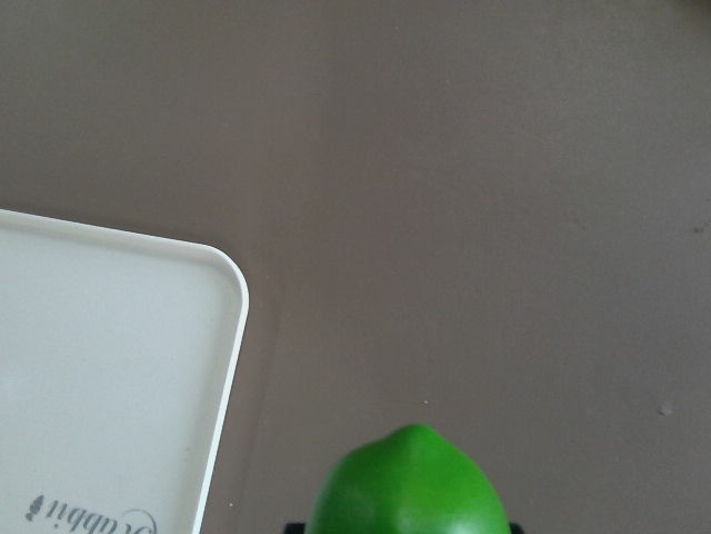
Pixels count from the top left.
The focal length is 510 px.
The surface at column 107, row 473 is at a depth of 12.0 inches.
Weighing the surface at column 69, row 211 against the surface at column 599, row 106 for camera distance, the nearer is the surface at column 599, row 106.
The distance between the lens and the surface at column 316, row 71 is 12.6 inches.
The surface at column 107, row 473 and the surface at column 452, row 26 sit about 13.2 inches from each other.
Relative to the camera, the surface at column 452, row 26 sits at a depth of 12.0 inches.
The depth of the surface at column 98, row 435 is 12.2 inches.
